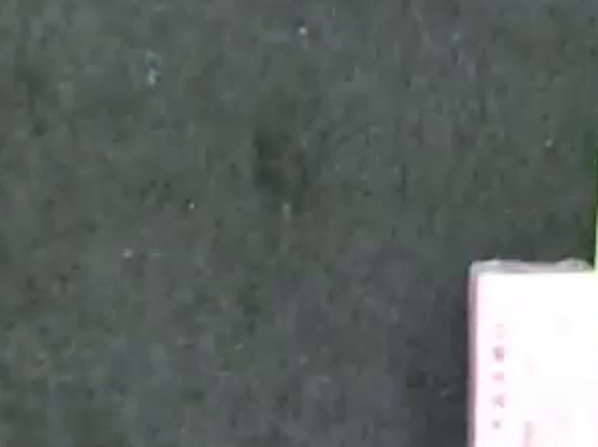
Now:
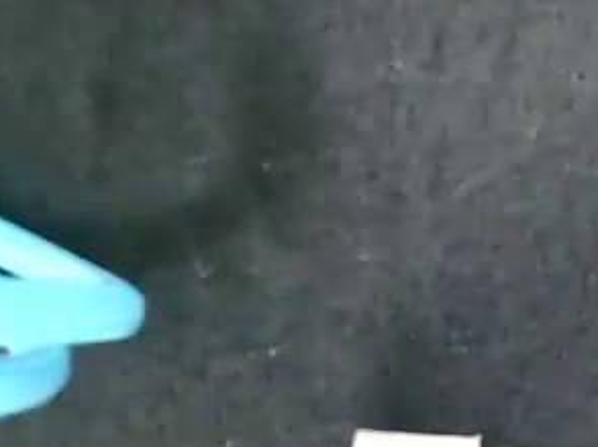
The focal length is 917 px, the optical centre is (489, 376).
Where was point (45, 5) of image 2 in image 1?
out of view
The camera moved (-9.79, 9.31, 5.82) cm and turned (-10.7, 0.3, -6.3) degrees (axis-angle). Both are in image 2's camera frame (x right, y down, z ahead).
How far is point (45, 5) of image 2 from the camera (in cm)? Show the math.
Match in image 1: out of view, so can't triangulate
Estimated depth ≈ 10.5 cm
